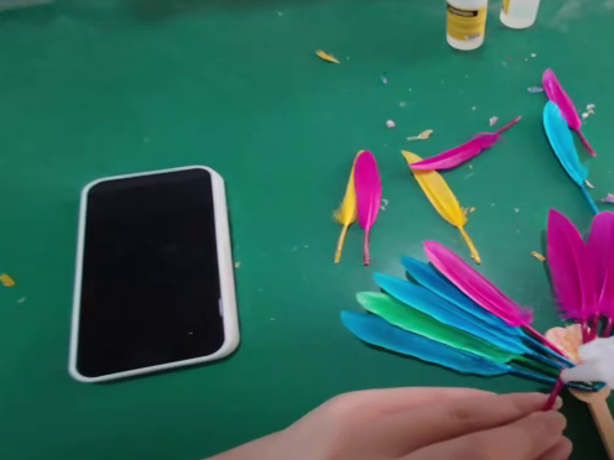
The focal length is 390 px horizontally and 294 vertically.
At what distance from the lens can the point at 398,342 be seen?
18.4 centimetres

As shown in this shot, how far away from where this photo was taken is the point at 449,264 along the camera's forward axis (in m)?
0.195

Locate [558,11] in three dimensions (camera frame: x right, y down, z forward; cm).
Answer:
(20.6, -25.2, 29.7)

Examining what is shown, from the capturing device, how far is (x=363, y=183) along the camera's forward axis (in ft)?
0.835

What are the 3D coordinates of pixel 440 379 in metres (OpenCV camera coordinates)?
(0.064, 0.102, 0.184)

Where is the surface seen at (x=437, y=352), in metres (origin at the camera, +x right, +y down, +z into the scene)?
(0.060, 0.080, 0.177)

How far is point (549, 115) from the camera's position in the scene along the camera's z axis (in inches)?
9.46

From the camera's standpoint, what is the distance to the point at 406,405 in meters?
0.121

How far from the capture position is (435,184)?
0.242m

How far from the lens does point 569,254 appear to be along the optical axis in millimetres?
179

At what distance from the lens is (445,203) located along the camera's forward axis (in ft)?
0.762

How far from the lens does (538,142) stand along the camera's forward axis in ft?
0.774
